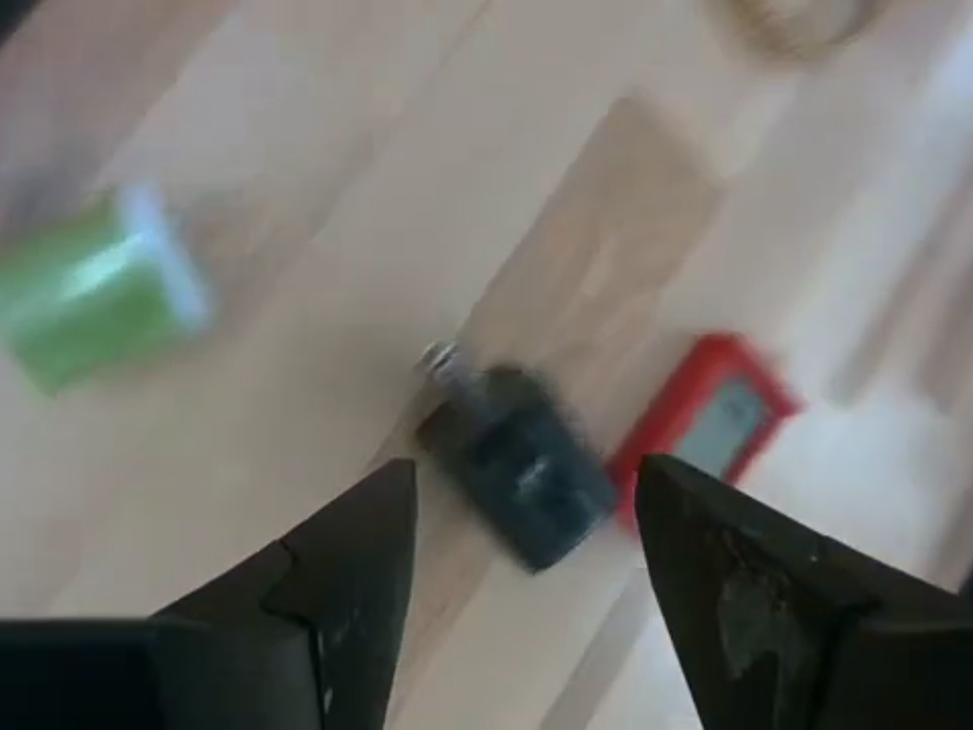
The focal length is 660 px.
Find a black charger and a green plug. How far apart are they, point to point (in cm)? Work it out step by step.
Black charger: at (521, 477), depth ≈ 14.8 cm
Green plug: at (86, 295), depth ≈ 11.6 cm
Gap across the image ≈ 8.8 cm
Depth gap = 14.8 - 11.6 = 3.2 cm
Distance = √(gap across the image² + depth gap²) = √(8.8² + 3.2²) = 9.4 cm
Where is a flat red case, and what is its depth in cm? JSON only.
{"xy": [704, 416], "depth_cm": 19.0}
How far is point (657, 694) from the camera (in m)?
0.211
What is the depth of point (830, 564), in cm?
6.8
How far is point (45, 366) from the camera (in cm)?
11.7
